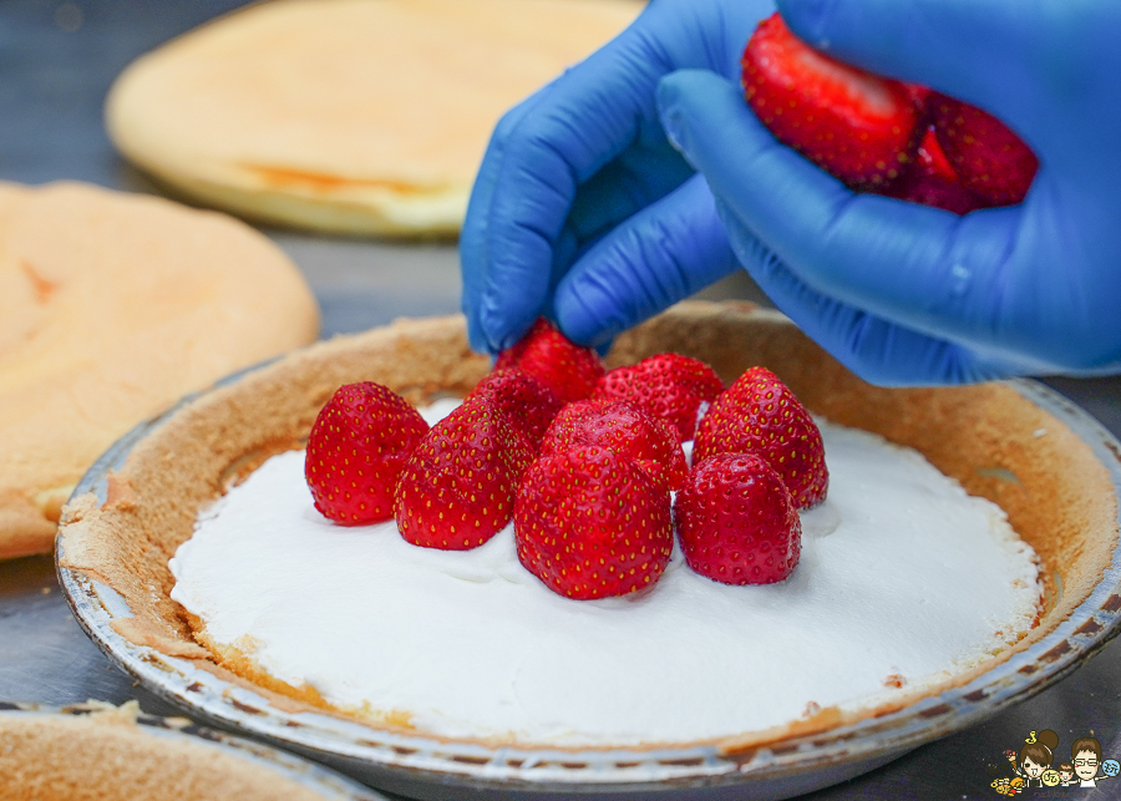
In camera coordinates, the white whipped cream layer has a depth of 31.6cm.
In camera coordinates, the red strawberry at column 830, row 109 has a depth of 28.7cm.
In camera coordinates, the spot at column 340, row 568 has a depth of 35.1cm.
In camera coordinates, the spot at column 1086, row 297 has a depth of 27.3cm.
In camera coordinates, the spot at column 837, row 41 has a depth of 28.0cm.
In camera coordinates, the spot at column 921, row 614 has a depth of 33.6cm.
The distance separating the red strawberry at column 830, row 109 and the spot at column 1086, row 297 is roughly 5.7cm.
